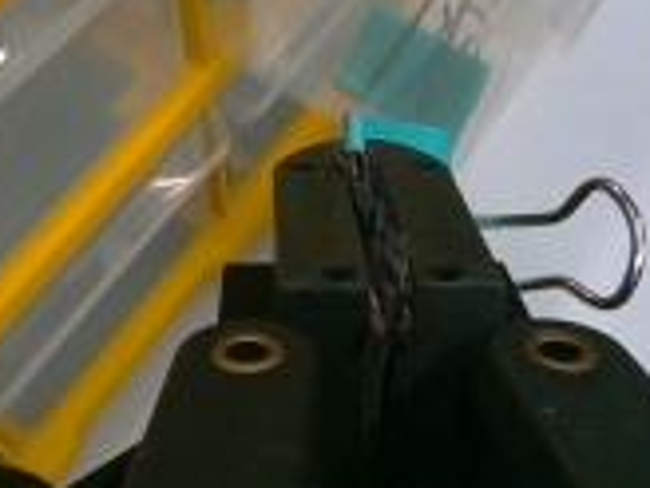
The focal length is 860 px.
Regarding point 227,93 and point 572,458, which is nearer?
point 572,458

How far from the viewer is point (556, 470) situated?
6.3 cm

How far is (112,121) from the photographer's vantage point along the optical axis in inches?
9.39

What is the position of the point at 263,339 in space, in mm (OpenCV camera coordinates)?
(-6, 8, 77)

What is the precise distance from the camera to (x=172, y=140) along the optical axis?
0.262 m

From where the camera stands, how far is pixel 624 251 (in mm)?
377

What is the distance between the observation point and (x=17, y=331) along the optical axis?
0.238m

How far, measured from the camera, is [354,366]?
85 millimetres

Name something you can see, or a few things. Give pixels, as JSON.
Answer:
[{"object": "teal clip", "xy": [394, 132]}]

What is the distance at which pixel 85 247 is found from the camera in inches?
9.79

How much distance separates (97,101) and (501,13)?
0.355 feet

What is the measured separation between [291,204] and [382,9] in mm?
131

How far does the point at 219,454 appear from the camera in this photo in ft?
0.208

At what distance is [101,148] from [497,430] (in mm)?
190

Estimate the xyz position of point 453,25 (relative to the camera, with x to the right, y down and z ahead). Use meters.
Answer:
(0.032, -0.054, 0.212)

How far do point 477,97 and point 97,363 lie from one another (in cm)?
17.2

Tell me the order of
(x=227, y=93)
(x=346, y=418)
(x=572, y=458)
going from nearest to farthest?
(x=572, y=458)
(x=346, y=418)
(x=227, y=93)

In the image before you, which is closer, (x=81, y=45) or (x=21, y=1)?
(x=21, y=1)
